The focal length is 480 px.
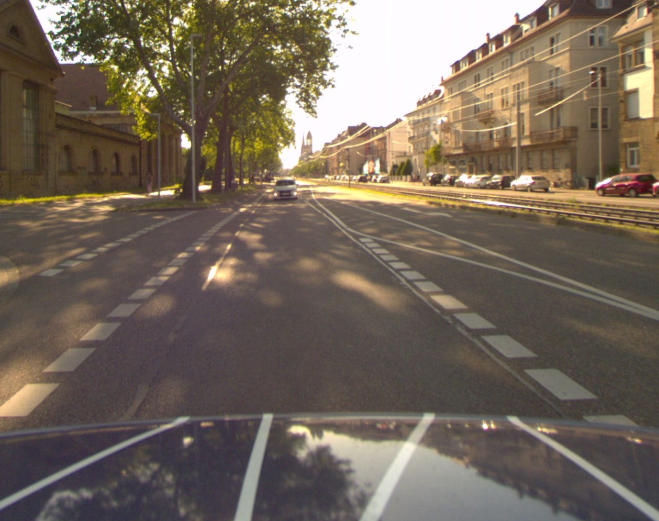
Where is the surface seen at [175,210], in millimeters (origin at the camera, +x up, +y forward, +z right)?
(2078, 19383, -6604)

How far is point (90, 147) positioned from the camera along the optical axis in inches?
1311

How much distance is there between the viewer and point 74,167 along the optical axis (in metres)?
31.1

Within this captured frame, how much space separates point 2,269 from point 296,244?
5.74m

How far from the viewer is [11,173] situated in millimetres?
22759

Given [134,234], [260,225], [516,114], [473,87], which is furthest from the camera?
[473,87]

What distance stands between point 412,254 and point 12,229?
10.6 m

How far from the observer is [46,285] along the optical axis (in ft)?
22.7

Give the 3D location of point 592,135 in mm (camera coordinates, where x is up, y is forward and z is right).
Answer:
(11418, 44738, 23021)

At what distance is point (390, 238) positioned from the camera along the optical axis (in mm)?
11496

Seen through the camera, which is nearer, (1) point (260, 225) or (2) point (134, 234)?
(2) point (134, 234)

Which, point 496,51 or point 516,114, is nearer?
point 516,114

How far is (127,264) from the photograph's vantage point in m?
8.40

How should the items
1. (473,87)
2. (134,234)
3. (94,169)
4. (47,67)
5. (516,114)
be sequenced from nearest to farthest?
(134,234) < (47,67) < (94,169) < (516,114) < (473,87)

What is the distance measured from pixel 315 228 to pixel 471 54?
6129 cm

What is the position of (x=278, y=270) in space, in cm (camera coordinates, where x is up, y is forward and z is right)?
(-14, 805, -91)

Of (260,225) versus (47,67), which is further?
(47,67)

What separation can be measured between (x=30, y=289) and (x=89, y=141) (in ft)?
103

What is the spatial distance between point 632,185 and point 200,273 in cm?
3206

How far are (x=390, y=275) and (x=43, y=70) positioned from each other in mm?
27193

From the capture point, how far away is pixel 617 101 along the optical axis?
4440 centimetres

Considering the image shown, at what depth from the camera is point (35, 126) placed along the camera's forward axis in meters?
25.9

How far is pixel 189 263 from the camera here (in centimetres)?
871
